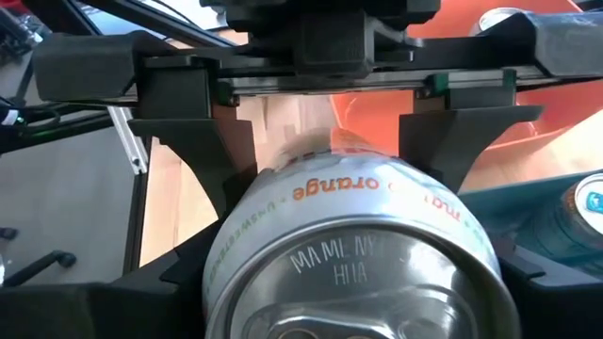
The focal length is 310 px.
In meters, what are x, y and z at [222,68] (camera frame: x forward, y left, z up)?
(0.104, 0.029, 0.035)

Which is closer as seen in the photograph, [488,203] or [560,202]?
[560,202]

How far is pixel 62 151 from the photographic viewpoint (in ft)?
5.547

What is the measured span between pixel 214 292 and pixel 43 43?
9.2 cm

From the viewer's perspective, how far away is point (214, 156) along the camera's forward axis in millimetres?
108

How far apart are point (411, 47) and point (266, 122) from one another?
14.95 inches

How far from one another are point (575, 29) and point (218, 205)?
0.414ft

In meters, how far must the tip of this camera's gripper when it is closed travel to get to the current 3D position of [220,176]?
0.046

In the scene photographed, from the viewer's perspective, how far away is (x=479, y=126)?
10.0 cm

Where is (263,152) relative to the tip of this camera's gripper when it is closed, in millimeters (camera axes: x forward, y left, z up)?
(339, 75, 46)

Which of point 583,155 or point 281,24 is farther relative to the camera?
point 583,155

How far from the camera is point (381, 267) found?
0.055m

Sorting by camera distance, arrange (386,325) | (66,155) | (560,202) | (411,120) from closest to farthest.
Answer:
(386,325), (411,120), (560,202), (66,155)

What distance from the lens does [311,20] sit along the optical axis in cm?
8.9

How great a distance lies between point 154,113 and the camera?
0.098 meters

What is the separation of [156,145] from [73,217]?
4.380 feet

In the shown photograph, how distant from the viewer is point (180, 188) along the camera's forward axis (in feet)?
1.445

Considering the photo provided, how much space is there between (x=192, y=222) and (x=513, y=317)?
15.83 inches

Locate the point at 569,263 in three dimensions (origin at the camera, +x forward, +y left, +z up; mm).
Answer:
(266, -231, -82)

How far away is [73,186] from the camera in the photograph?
154.7 centimetres

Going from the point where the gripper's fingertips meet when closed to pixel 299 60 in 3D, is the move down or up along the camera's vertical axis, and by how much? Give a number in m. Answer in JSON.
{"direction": "up", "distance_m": 0.051}

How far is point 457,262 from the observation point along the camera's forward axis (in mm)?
59

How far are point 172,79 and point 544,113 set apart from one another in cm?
41.5

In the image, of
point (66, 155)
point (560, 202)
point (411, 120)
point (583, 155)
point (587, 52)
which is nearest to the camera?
point (587, 52)

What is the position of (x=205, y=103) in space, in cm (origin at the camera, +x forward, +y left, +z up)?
(9.7, 3.2, 2.2)

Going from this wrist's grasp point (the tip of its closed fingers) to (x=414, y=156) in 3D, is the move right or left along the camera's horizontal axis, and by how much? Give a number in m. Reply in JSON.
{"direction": "right", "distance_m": 0.033}

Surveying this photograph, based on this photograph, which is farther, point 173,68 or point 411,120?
point 411,120
